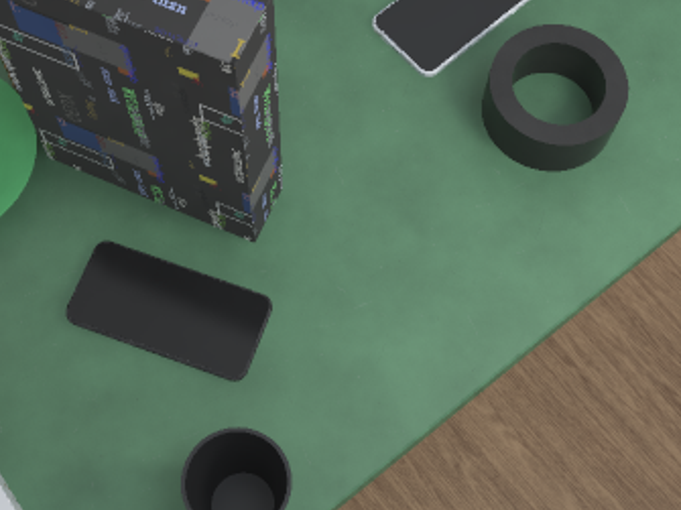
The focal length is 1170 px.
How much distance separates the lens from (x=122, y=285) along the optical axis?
3.006ft

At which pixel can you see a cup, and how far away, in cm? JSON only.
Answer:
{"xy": [236, 484], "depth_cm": 86.6}

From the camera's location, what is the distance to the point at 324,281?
931mm

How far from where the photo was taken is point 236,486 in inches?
34.08

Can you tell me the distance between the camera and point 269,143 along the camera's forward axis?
849 millimetres

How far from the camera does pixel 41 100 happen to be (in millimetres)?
857
